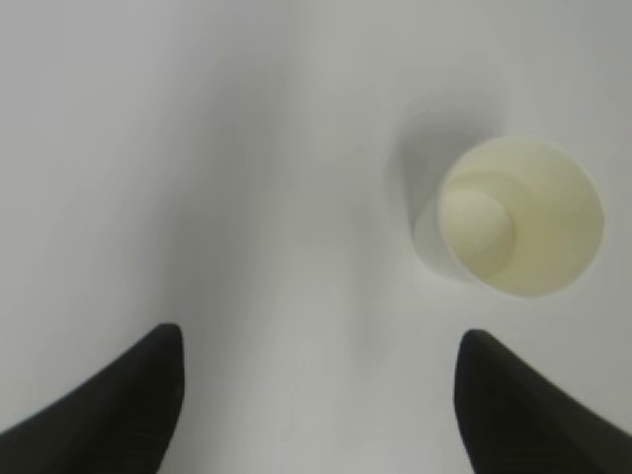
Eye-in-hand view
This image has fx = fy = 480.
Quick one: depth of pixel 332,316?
28.4 centimetres.
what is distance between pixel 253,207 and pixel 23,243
13.6 centimetres.
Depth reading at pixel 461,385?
11.5 centimetres.
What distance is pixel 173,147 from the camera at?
30.4 centimetres.
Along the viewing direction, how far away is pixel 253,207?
29.6 centimetres.
